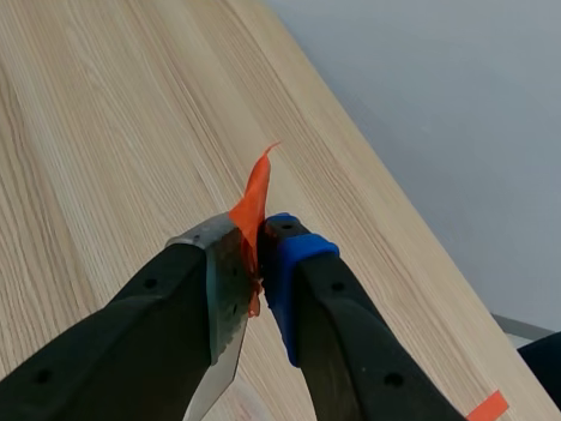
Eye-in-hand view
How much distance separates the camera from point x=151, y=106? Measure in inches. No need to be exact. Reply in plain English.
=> The estimated depth of point x=151, y=106 from the camera is 21 in.
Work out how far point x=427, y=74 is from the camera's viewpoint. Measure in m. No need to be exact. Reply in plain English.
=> From the viewpoint of this photo, point x=427, y=74 is 0.81 m away.
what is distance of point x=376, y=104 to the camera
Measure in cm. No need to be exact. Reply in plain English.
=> In this image, the depth of point x=376, y=104 is roughly 87 cm.
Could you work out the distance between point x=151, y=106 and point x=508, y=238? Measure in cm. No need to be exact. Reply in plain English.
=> Point x=508, y=238 lies at a distance from point x=151, y=106 of about 95 cm.
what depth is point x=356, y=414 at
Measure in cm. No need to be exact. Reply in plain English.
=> Seen from the camera, point x=356, y=414 lies at a depth of 6 cm.
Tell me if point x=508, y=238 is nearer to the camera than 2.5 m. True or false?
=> True
